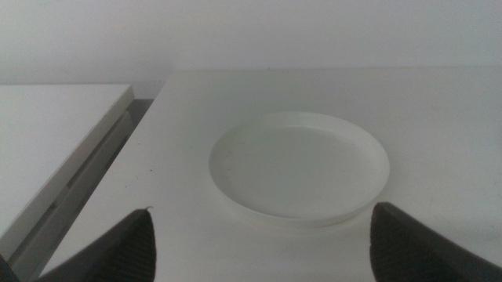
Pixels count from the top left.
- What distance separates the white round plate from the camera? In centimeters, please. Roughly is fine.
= 38
